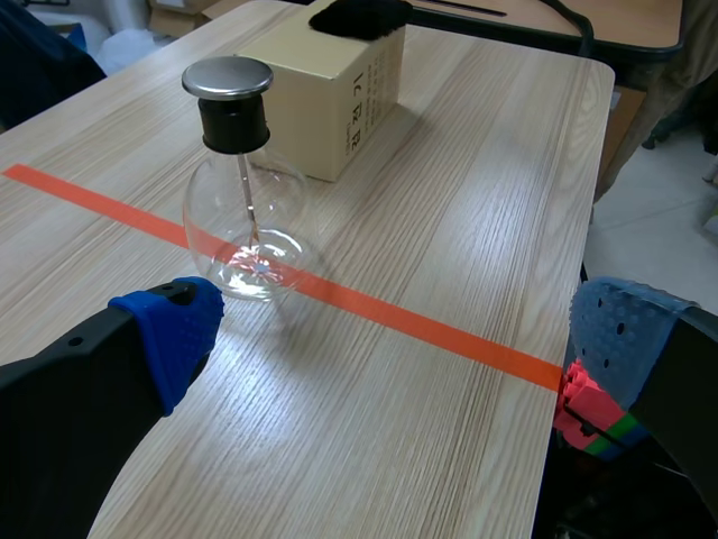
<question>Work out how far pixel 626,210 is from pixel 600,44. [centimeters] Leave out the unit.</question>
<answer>115.0</answer>
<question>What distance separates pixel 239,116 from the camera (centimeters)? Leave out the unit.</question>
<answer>24.3</answer>
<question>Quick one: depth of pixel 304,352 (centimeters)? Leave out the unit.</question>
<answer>30.7</answer>
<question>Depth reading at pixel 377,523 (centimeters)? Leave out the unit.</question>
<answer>24.0</answer>
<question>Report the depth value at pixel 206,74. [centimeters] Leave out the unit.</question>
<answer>23.8</answer>
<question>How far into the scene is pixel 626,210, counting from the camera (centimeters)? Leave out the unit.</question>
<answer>163.4</answer>
